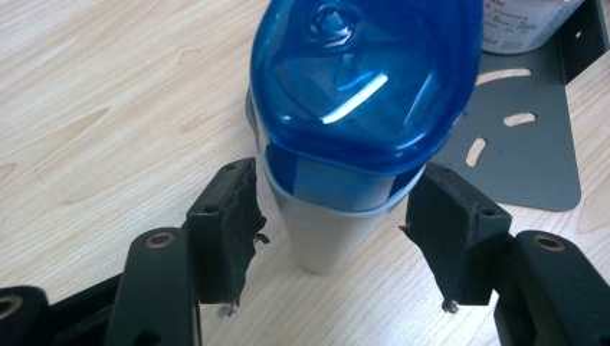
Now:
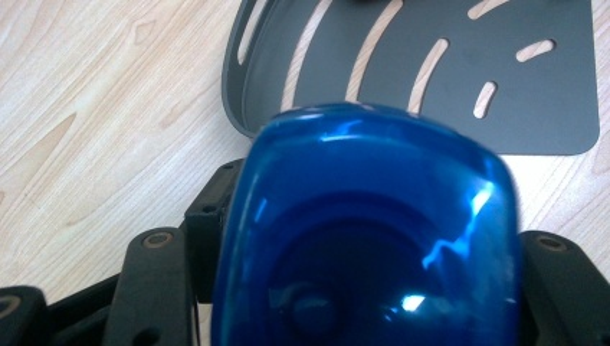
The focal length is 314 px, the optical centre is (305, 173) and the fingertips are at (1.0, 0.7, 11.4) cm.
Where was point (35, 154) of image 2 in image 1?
[59, 136]
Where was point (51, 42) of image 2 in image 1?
[107, 52]
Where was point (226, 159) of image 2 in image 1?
[231, 162]
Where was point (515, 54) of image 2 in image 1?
[504, 119]
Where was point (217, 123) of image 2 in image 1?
[234, 134]
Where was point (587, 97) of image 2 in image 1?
[568, 165]
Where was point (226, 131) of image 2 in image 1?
[239, 144]
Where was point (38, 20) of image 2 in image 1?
[102, 35]
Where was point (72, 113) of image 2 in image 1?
[105, 107]
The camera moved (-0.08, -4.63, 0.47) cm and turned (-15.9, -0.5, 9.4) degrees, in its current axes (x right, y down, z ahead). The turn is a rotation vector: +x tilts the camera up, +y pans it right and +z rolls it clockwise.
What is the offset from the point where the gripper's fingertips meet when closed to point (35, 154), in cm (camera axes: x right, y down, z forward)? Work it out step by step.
Match in image 1: (59, 136)
Lens distortion: small
Corrected for the turn = (59, 136) rotated by (15.9, 0.5, -9.4) degrees = (40, 87)
Parallax in y = 87 - 154 = -67 px
Pixels from centre = 87 - 173 = -86 px
Depth = (focal length * move down - pixels from centre * move ahead) / parallax = (314 * (-4.63) - (-86) * 0.47) / (-67) = (-1453.82 - (-40.42)) / (-67) = -1413.4 / (-67) = 21.1 cm
Right of the camera ~ -18.4 cm
Down from the camera ~ -1.3 cm
From the fingertips = (right, down, depth) - fingertips = (-18.4, -1.3, 21.1) - (1.0, 0.7, 11.4) = (-19.4, -2.0, 9.7) cm
Would closing now pinch that exact spot? no
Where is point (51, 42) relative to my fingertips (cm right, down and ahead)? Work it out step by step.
Match in image 1: (107, 52)
Lens distortion: small
Corrected for the turn = (107, 52) rotated by (15.9, 0.5, -9.4) degrees = (55, -20)
Parallax in y = -20 - 42 = -62 px
Pixels from centre = -20 - 173 = -193 px
Depth = (focal length * move down - pixels from centre * move ahead) / parallax = (314 * (-4.63) - (-193) * 0.47) / (-62) = (-1453.82 - (-90.71)) / (-62) = -1363.11 / (-62) = 22.0 cm
Right of the camera ~ -18.1 cm
Down from the camera ~ -9.2 cm
From the fingertips = (right, down, depth) - fingertips = (-18.1, -9.2, 22.0) - (1.0, 0.7, 11.4) = (-19.1, -9.9, 10.6) cm
Would closing now pinch that exact spot? no
